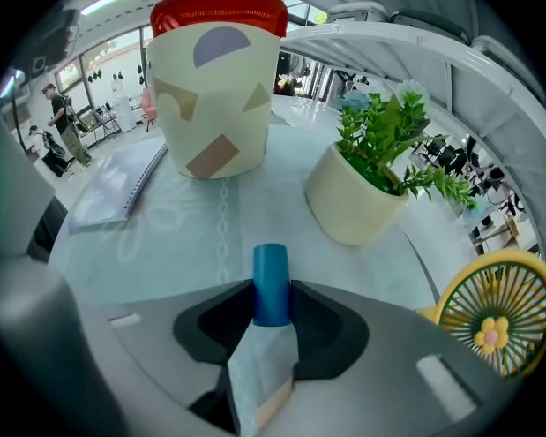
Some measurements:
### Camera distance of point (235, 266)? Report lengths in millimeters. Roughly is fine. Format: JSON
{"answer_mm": 122}

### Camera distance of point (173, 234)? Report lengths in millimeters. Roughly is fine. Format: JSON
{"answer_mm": 129}

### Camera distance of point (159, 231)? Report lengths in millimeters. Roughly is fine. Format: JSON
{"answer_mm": 127}

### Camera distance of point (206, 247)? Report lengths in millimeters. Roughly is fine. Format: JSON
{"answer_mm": 128}

